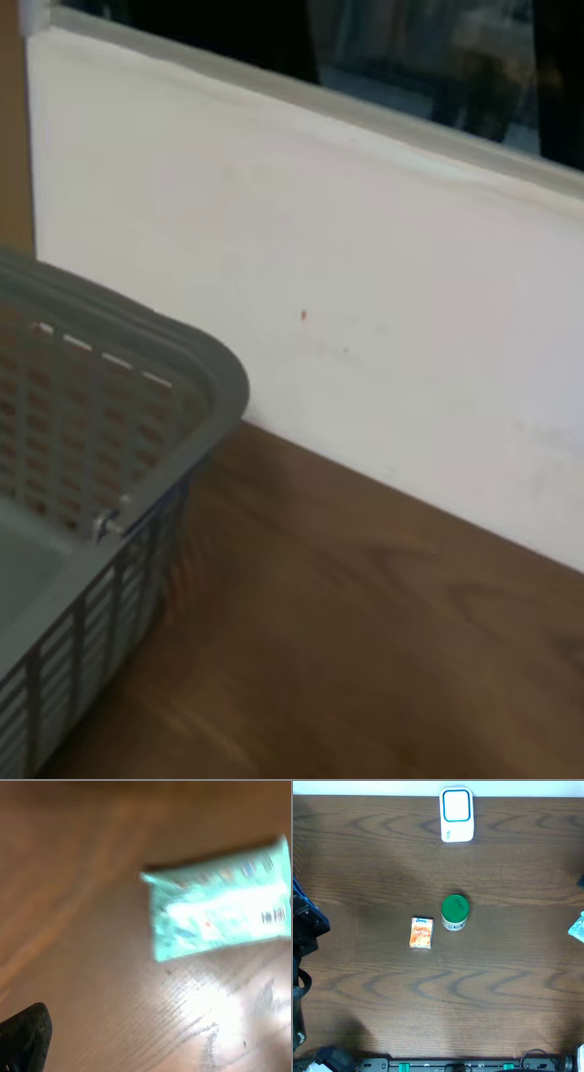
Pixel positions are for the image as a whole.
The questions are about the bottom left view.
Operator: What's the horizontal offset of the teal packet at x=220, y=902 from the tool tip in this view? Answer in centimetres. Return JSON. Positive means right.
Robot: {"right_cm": 3.7}
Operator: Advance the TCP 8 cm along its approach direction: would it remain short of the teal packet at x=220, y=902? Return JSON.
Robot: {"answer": true}
